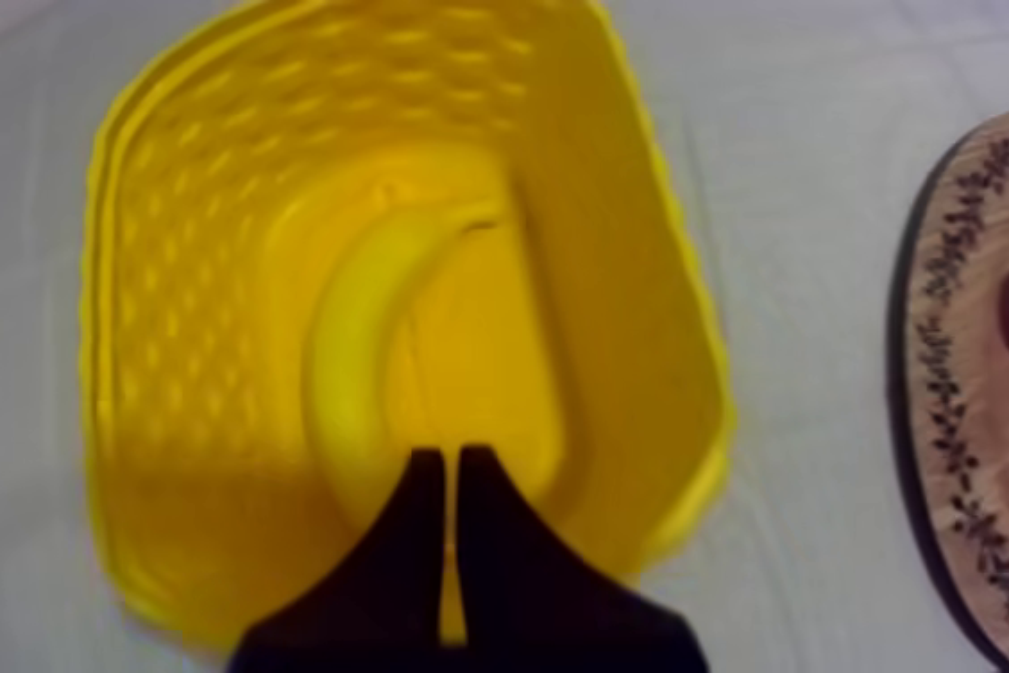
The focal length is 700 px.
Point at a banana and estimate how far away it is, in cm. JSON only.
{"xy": [387, 265], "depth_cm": 30.8}
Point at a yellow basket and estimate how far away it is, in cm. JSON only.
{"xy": [321, 99], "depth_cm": 28.2}
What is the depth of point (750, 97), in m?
0.32
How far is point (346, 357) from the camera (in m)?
0.30
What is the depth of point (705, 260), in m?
0.30
